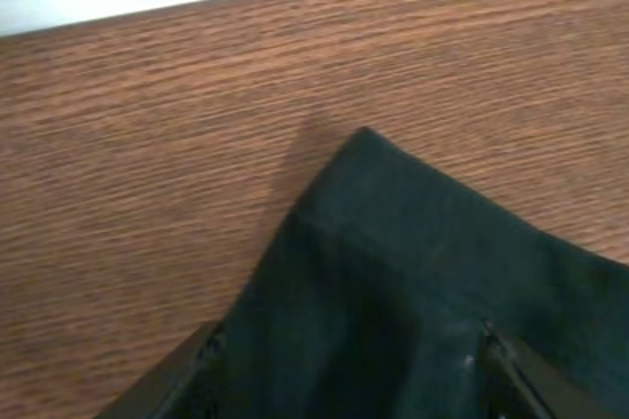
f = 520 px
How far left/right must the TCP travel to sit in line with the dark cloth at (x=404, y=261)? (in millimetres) 12 millimetres to the right.
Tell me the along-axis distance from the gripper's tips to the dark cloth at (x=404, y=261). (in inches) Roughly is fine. 1 inch.
